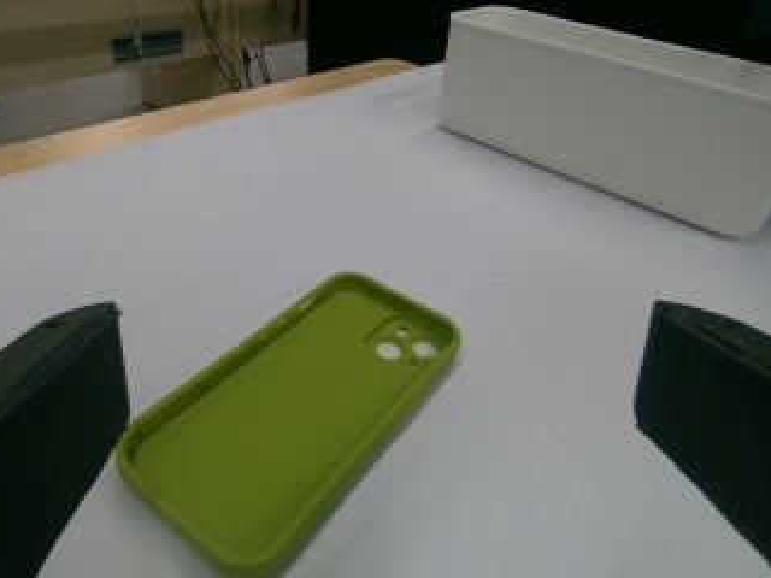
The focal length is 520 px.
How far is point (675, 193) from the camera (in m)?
0.370
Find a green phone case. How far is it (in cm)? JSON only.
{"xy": [244, 453], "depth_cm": 20.2}
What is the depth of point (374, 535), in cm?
18.3
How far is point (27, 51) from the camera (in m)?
1.259
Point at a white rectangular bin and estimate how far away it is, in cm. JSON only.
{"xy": [692, 128], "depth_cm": 34.5}
